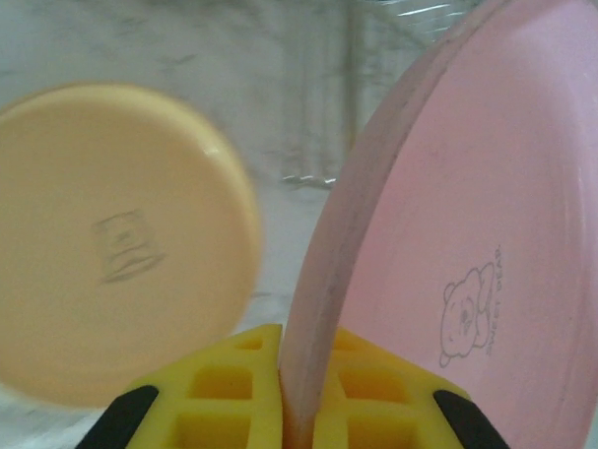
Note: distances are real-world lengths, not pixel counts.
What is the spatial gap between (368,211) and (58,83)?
24.4 cm

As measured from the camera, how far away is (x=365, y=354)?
0.247ft

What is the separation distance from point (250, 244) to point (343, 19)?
0.896 feet

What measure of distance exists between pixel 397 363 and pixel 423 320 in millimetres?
58

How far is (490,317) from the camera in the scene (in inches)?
6.03

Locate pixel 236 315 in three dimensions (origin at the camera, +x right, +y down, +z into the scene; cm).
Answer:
(-5.2, 7.7, 32.4)

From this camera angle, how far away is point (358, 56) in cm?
44.2

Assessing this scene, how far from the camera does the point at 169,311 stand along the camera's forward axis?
283 mm

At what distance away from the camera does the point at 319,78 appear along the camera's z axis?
1.300 ft

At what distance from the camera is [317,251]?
0.069m

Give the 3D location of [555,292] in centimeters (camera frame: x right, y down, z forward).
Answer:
(11.5, 3.1, 17.3)

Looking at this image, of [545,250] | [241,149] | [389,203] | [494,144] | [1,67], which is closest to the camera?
[389,203]

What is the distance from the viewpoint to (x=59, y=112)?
0.230m

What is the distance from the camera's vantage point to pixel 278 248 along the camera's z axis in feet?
1.178

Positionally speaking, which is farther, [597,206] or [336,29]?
[336,29]

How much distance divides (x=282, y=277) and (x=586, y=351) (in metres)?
0.237

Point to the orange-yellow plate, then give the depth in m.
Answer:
(105, 238), 0.250 m

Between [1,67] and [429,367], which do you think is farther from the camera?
[1,67]
